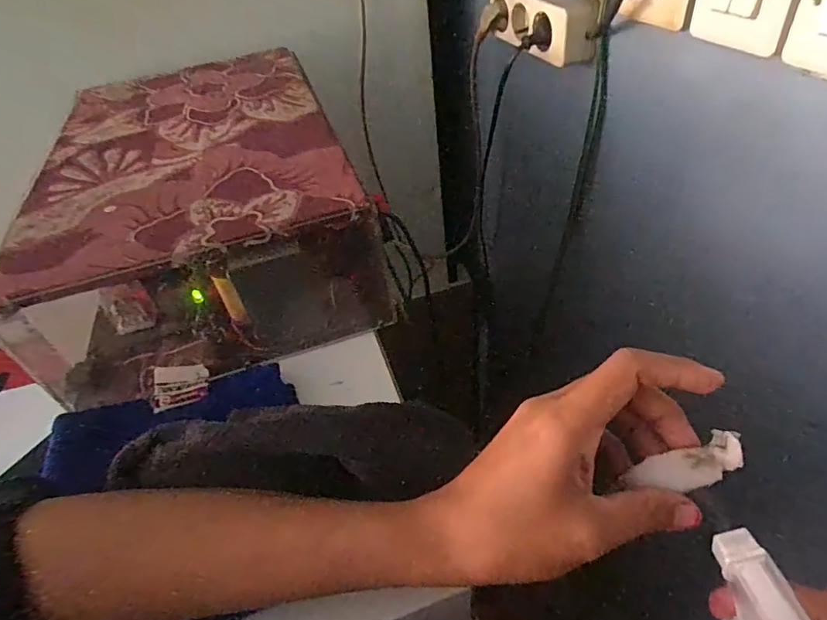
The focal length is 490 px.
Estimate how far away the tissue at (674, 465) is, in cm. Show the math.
Endpoints: (621, 484), (739, 435)
Physical span ≈ 5.9 cm
Apparent span = √((739 - 621)² + (484 - 435)²) = 128 px
Depth = focal length · physical span / apparent span = 490 · 5.9 / 128 = 22.6 cm
